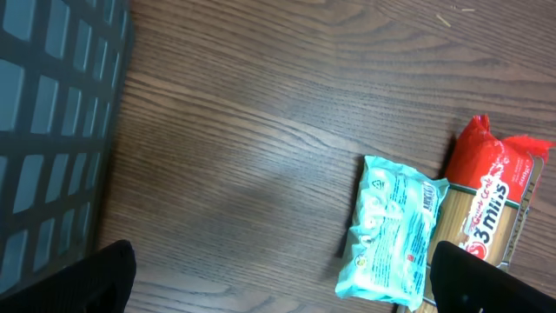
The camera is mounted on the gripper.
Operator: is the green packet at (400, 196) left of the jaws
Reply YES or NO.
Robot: NO
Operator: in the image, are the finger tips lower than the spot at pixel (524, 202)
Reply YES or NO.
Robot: YES
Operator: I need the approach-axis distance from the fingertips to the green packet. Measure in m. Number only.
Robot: 0.139
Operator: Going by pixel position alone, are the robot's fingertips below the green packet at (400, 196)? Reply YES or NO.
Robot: YES
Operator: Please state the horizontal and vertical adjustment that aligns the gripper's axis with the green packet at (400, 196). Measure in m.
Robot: 0.109 to the right / 0.069 down
